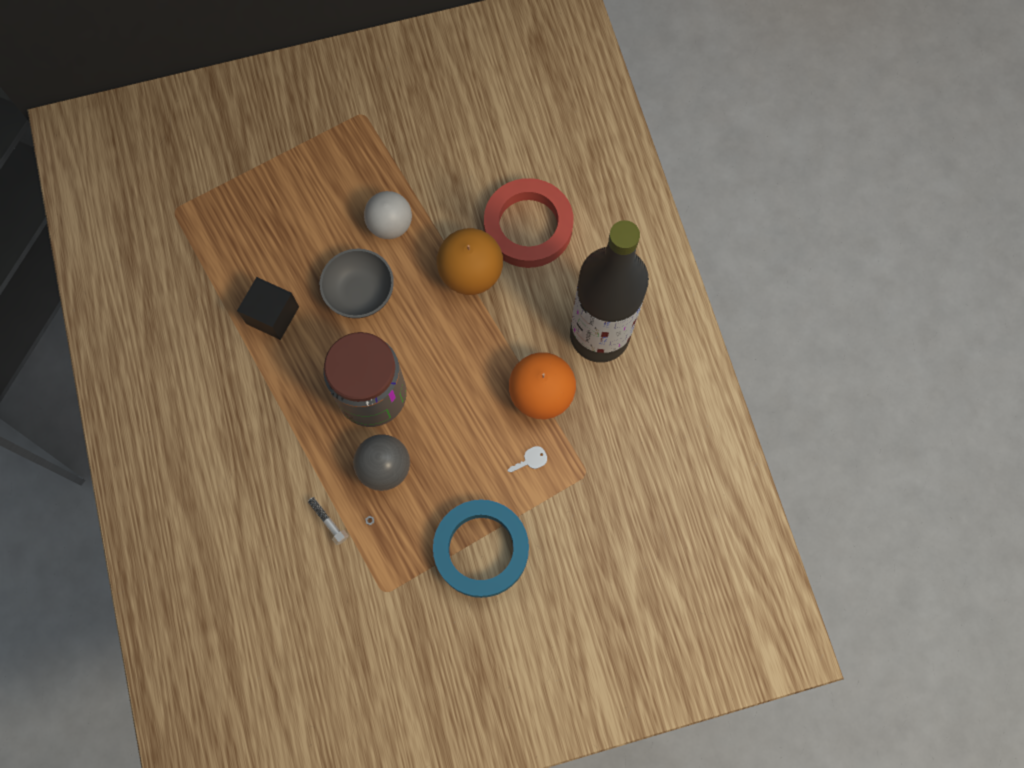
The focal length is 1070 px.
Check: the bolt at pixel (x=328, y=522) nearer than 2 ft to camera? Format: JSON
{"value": false}
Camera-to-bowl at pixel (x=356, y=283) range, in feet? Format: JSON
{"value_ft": 4.5}
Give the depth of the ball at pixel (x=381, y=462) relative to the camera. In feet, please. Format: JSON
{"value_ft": 4.0}
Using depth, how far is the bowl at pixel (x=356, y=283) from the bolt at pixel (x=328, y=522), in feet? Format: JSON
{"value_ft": 1.0}
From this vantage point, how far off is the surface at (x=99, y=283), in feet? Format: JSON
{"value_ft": 4.5}
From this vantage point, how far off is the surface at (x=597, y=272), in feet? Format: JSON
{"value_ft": 3.7}
